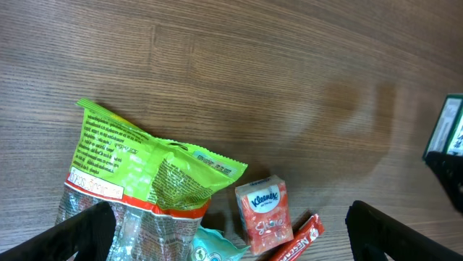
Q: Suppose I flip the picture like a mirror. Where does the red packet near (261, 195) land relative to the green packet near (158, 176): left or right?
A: left
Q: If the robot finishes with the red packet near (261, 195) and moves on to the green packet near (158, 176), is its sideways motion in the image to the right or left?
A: left
